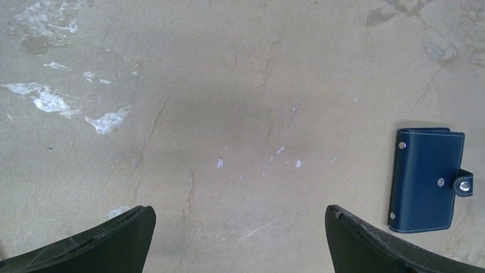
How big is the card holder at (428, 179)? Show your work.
Physical size ≈ 10.8 cm
Opposite edges: (430, 128), (430, 231)
Apparent size = 231 - 128 = 103 px
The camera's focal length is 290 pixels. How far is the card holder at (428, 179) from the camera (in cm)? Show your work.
Distance = focal length · physical size / apparent size = 290 · 10.8 / 103 = 30.4 cm
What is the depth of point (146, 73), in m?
0.205
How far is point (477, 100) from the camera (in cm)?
31.9
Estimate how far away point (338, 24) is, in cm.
24.8
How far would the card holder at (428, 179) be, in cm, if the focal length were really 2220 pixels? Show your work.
Distance = focal length · physical size / apparent size = 2220 · 10.8 / 103 = 232.8 cm
